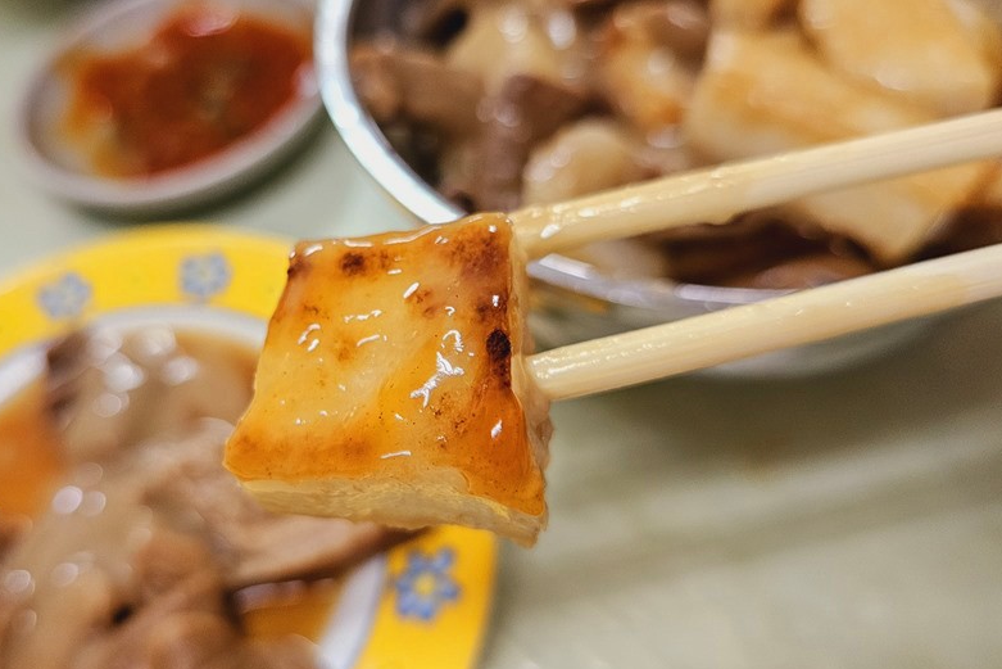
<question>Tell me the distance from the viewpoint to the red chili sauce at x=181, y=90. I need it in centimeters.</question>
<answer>That's 32 cm.</answer>
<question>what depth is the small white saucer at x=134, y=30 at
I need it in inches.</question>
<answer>It's roughly 13 in from the lens.</answer>
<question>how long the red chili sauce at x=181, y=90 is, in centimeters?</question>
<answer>My estimate is 7 cm.</answer>
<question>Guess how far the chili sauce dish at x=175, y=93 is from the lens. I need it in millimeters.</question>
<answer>That's 315 mm.</answer>
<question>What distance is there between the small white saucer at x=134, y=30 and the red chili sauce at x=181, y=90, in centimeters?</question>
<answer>~3 cm</answer>
